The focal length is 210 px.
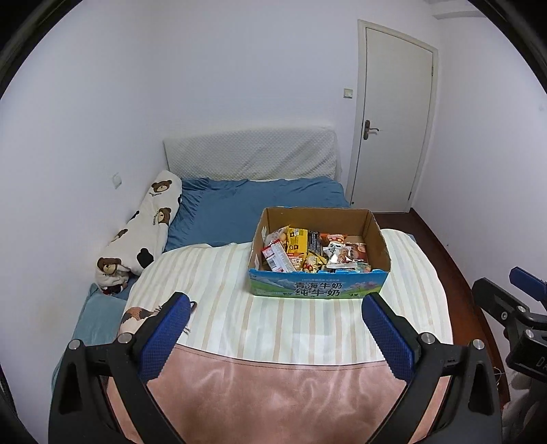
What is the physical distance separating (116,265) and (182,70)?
2.017 metres

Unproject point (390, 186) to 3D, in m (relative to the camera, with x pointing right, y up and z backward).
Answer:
(1.552, 0.650, -2.528)

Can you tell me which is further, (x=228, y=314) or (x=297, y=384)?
(x=228, y=314)

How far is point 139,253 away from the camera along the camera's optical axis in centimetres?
100.8

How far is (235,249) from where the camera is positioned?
2.265 feet

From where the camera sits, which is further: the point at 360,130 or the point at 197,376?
the point at 360,130

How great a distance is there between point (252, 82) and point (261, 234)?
190.6cm

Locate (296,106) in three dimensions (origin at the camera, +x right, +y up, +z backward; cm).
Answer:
(21.1, 135.0, -192.0)

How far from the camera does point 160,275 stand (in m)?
0.602

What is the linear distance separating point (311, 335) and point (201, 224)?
3.902ft

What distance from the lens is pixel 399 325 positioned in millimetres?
82

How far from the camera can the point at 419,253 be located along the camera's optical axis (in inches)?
24.13

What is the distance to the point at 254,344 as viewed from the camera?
45.5cm

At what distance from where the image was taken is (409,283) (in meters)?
0.527

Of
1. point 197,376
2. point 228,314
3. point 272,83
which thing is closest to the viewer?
point 197,376

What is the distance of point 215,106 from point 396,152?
219.1cm

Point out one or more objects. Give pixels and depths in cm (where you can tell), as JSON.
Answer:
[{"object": "bear-print bolster", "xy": [140, 229], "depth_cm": 115.7}, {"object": "striped blanket", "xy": [222, 274], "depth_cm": 61.7}, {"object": "open cardboard box", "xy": [318, 288], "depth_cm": 51.4}, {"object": "pink band", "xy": [273, 392]}]

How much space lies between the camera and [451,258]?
68.16 inches
